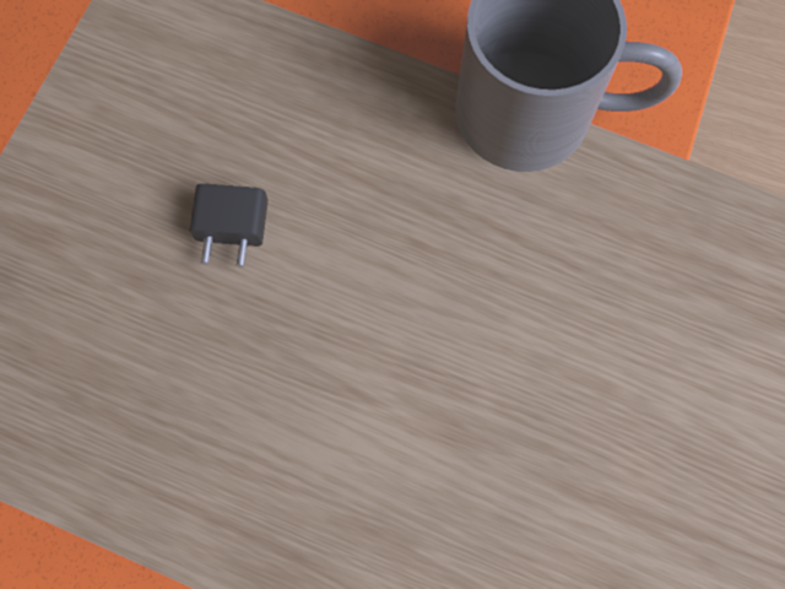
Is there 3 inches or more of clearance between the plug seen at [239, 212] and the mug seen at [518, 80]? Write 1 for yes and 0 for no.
1
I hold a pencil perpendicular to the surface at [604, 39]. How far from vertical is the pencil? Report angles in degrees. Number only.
90
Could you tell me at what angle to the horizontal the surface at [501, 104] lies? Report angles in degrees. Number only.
90
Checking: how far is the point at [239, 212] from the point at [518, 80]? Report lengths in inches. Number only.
7
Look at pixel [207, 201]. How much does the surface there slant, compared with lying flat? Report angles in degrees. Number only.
0
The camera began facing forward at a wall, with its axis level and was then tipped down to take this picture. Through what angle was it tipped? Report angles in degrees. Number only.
74
